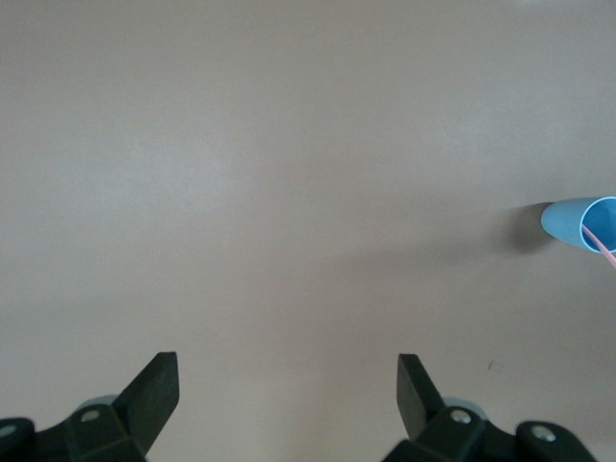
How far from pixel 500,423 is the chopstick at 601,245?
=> Roughly 352 millimetres in a straight line.
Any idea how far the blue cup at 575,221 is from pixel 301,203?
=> Roughly 388 millimetres in a straight line.
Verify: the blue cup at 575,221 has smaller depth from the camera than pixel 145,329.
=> Yes
